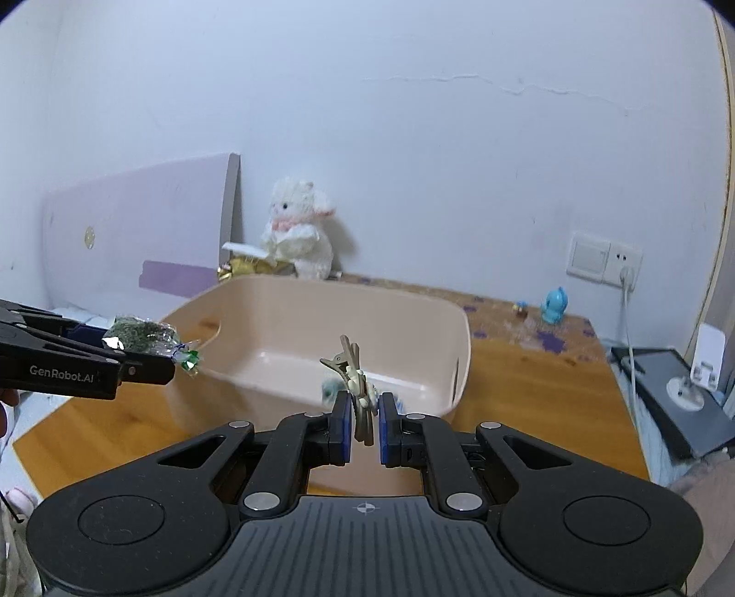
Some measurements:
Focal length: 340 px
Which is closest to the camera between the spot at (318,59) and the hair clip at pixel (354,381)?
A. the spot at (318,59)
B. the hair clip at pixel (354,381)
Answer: B
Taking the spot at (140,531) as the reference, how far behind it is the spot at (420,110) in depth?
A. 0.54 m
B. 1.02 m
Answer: A
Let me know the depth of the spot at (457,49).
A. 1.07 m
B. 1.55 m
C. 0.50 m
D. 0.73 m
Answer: C
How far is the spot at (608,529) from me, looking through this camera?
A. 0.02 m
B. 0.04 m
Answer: B
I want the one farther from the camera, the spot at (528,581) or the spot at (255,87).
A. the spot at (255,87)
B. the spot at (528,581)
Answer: A
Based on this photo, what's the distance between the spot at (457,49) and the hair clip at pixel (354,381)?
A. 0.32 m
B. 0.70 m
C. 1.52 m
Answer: B
